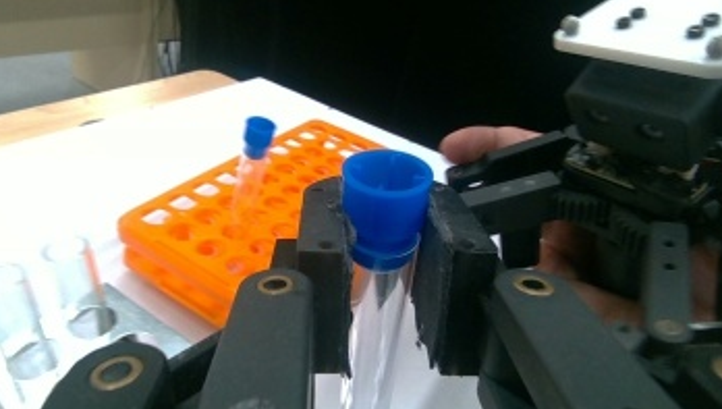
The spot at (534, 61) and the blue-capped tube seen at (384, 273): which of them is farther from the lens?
spot at (534, 61)

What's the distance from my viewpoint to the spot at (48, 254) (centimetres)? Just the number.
14.9

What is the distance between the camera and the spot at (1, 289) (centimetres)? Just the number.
13.1

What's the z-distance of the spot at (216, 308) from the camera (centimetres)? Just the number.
25.5

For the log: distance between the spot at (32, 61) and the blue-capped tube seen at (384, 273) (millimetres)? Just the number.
2608

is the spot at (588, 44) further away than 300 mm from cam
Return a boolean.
False

